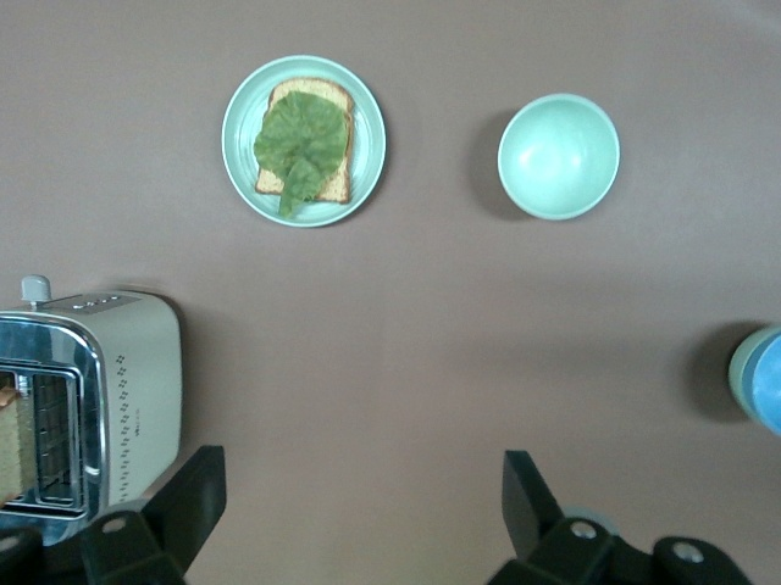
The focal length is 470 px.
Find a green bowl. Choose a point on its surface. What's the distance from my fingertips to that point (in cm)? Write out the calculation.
Where the fingertips would meet: at (364, 476), depth ≈ 16.4 cm
Green bowl: at (559, 151), depth ≈ 56.8 cm
Ahead = object depth - fingertip depth = 56.8 - 16.4 = 40.4 cm
Right of the fingertips ≈ 20.9 cm
Down from the fingertips ≈ -23.8 cm
Total distance = √(ahead² + right² + down²) = √(40.4² + 20.9² + (-23.8)²) = 51.3 cm
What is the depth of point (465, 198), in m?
0.592
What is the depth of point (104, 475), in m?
0.477
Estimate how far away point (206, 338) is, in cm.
63.5
